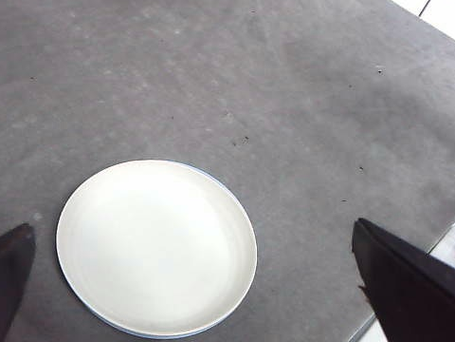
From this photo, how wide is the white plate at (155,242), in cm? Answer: I'd put it at 20.7 cm.
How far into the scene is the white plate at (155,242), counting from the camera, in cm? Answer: Approximately 46.5 cm.
